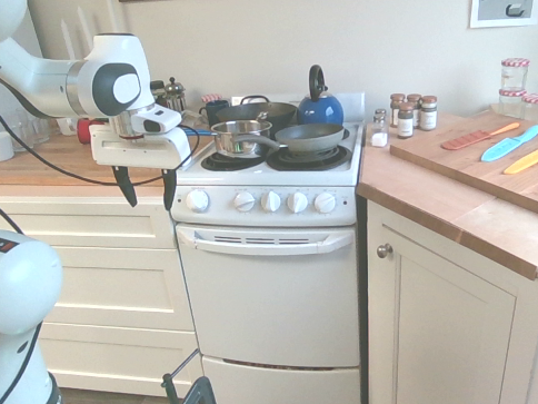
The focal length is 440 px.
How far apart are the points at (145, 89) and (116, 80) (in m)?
0.107
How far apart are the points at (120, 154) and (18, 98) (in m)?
0.206
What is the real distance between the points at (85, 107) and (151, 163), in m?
0.188
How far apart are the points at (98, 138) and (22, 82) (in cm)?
19.8
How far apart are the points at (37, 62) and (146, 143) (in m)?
0.221
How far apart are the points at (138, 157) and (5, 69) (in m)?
0.273
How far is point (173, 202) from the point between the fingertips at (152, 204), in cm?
4.9
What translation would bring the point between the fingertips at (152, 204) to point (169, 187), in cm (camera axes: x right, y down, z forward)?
4.8, -3.7, -4.4
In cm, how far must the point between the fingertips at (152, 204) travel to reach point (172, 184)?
7.6
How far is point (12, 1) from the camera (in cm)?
49.7
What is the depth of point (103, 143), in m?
0.858
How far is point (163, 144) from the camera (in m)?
0.824
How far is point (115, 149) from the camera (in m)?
0.855
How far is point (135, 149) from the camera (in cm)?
84.3
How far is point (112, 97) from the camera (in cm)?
69.0
